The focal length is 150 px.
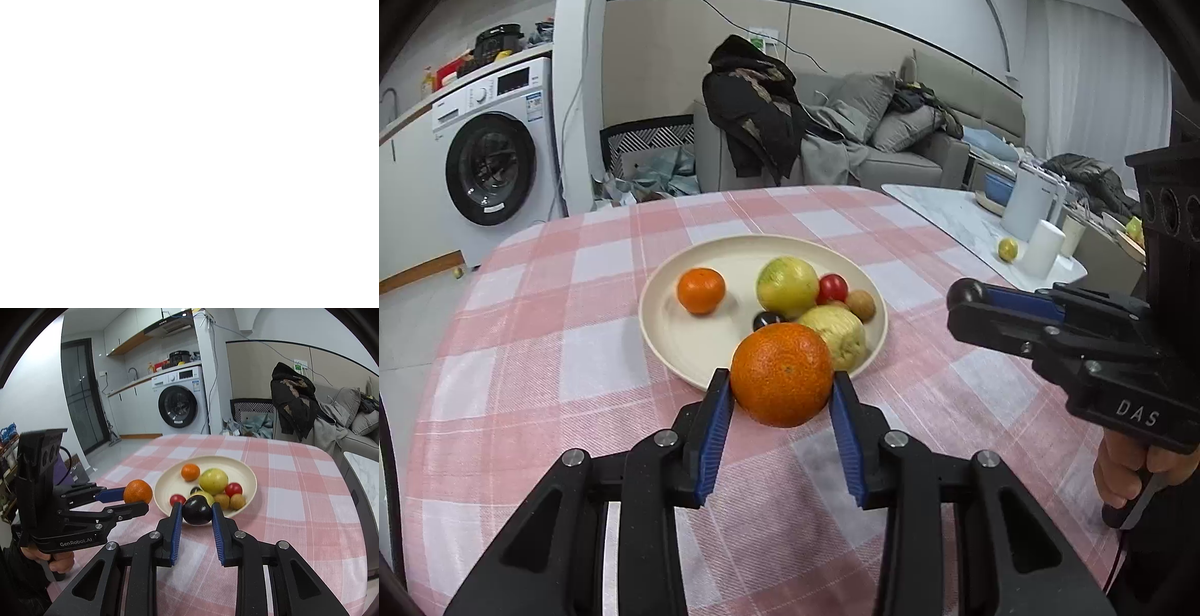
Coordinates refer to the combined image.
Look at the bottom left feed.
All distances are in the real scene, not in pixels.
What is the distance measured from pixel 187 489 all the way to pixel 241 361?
1755mm

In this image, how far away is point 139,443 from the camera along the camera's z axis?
1.911 m

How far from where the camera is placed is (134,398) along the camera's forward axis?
1669 mm

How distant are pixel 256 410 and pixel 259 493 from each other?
1.634 m

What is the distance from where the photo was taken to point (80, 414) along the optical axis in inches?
61.95

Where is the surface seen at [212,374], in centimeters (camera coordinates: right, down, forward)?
(15.0, -88.0, 109.3)

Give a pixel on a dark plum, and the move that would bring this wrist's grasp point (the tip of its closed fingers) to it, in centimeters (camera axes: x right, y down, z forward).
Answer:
[198, 510], offset (0.0, -0.6, -1.9)

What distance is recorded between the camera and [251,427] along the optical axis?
142.9cm

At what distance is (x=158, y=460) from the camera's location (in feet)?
1.387

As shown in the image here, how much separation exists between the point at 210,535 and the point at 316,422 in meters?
1.062

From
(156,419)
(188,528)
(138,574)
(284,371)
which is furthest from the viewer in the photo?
(156,419)

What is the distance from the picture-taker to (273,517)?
7.91 inches

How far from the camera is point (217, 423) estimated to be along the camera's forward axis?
1.382 meters

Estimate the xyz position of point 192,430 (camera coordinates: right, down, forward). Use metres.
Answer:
(-0.042, -0.436, 1.496)

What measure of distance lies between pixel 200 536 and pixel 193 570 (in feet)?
0.176

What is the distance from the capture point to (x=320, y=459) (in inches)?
11.70

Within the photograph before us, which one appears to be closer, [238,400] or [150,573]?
[150,573]

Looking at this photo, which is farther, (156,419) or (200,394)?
(156,419)
